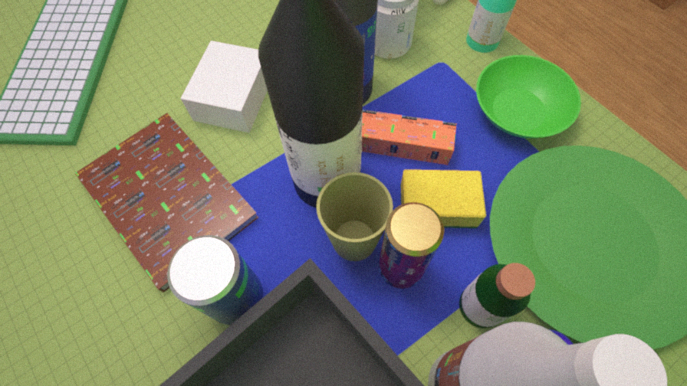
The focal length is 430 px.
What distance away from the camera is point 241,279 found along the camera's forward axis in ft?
1.312

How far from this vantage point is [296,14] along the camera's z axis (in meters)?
0.301

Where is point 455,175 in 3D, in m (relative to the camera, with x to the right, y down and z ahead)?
(0.136, -0.022, 0.517)

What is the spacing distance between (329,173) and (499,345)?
245mm

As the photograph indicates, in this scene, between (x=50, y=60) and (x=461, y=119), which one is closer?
(x=461, y=119)

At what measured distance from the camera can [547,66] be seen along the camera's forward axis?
1.950 ft

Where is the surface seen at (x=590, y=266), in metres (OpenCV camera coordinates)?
(0.289, 0.087, 0.501)

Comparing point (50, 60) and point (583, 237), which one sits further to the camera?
point (50, 60)

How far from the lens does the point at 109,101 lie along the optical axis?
626mm

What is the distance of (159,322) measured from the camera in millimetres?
489

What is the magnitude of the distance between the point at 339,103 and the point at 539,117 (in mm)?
363

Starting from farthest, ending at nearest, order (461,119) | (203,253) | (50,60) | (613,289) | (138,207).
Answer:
(50,60) → (461,119) → (138,207) → (613,289) → (203,253)

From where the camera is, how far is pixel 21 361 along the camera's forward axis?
1.552ft

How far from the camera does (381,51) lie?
63.3 cm

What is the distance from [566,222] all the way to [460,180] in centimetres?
14.3

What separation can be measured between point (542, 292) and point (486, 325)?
0.268 feet

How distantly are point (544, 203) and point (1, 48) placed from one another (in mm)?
839

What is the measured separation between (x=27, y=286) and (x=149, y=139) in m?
0.226

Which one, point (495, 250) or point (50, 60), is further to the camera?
point (50, 60)

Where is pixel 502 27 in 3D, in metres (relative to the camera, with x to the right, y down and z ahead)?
(0.227, -0.237, 0.611)

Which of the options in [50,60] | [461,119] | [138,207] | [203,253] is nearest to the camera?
[203,253]

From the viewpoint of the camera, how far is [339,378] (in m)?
0.456

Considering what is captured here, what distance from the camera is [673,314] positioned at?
46.8cm
